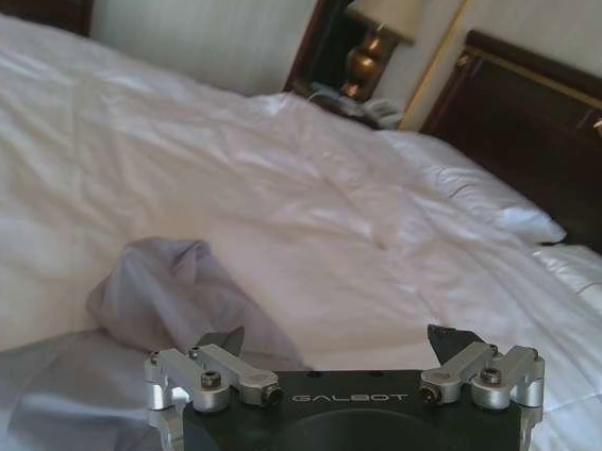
Input: Can you tell me which is farther away, the spot at x=130, y=328 or the spot at x=118, y=187? Answer in JSON.
Output: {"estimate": "spot at x=118, y=187"}
Input: How far are the spot at x=152, y=222 and the spot at x=574, y=324 from each other in cm? Answer in JSON.
Output: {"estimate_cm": 84.8}
Input: From this vantage point, how far off is the spot at x=501, y=61 in cm? Answer in JSON.
Output: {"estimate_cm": 191.4}
Input: Report the depth value at the spot at x=574, y=324. I need it in cm. Answer in JSON.
Output: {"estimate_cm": 83.8}
Input: Between the spot at x=129, y=261 and the spot at x=152, y=222, which is further from where the shot was taken? Answer in JSON.
Output: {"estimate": "spot at x=152, y=222"}
Input: What distance is the spot at x=451, y=320 from the camera at in cm? Answer in JSON.
Output: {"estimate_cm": 75.9}
Input: Taking depth into account, what's the distance between the spot at x=501, y=61 and the spot at x=129, y=261 in cm? Answer in JSON.
Output: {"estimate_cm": 198.7}
